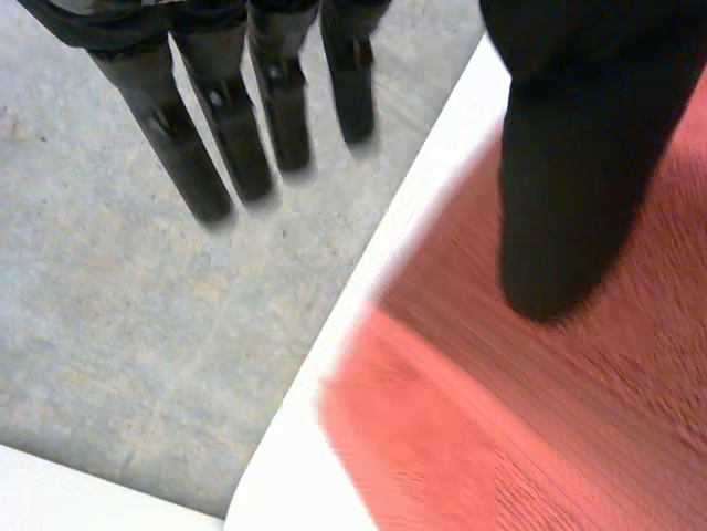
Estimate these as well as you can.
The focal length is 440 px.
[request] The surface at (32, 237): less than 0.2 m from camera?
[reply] no
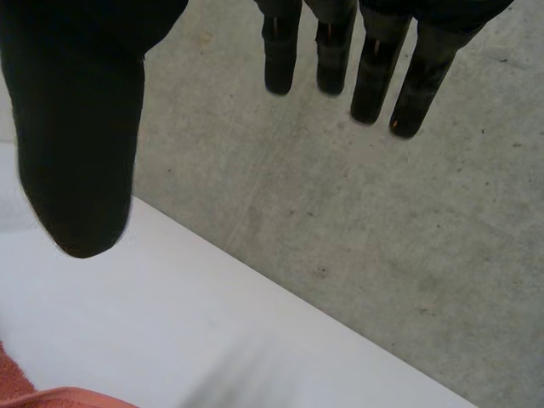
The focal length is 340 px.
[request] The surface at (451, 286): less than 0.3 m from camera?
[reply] no
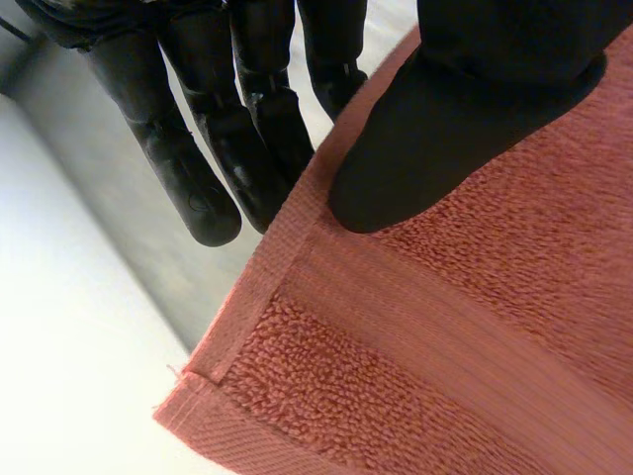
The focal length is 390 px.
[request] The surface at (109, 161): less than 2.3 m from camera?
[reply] yes
